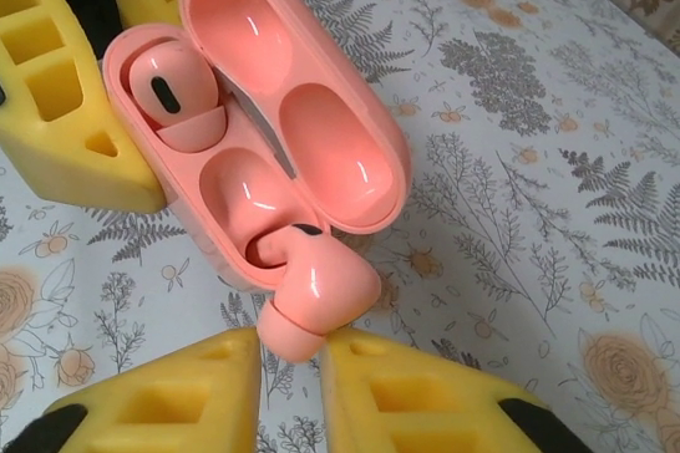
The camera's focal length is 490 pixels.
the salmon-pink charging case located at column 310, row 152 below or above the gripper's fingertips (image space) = Above.
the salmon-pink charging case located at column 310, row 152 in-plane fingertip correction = Right 0.4 centimeters and up 3.5 centimeters.
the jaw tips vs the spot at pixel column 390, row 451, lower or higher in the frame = Higher.
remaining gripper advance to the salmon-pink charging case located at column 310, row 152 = 1.4 centimeters.
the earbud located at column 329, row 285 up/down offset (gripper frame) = Up 2.0 centimeters.
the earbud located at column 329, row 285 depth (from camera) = 7.9 centimeters.
